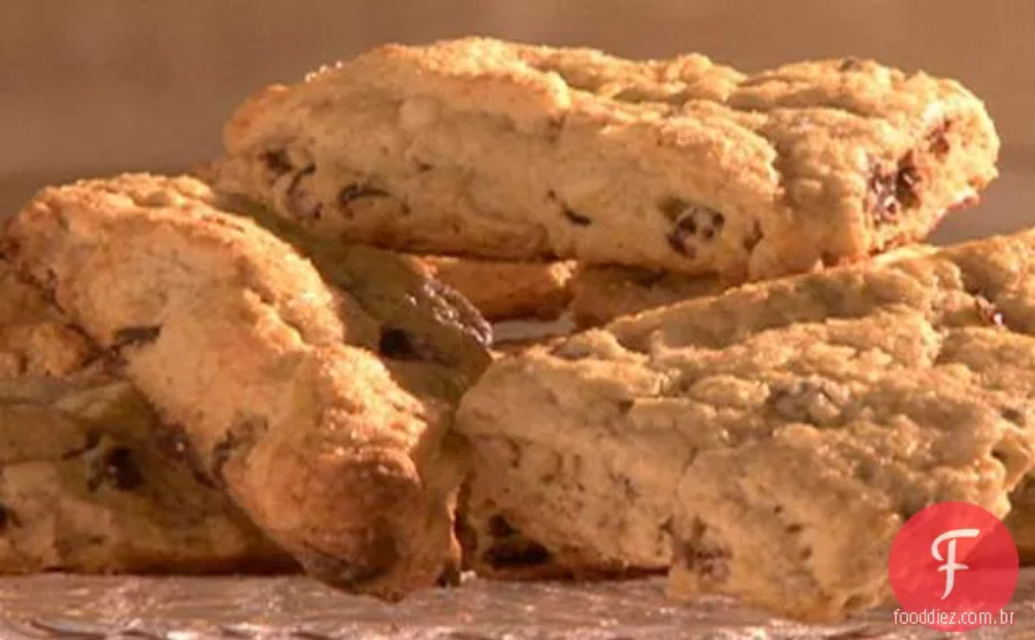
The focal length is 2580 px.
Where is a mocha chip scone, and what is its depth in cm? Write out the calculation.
Location: (611, 155)
Opposite edges: (227, 149), (995, 168)
Apparent size = √((995 - 227)² + (168 - 149)²) = 768 px
True size ≈ 10.9 cm
Distance = focal length · true size / apparent size = 2580 · 10.9 / 768 = 36.6 cm
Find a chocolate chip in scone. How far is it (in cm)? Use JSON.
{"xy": [809, 401], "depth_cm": 31.6}
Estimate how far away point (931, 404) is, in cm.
31.4
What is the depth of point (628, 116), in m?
0.363
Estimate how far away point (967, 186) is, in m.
0.383
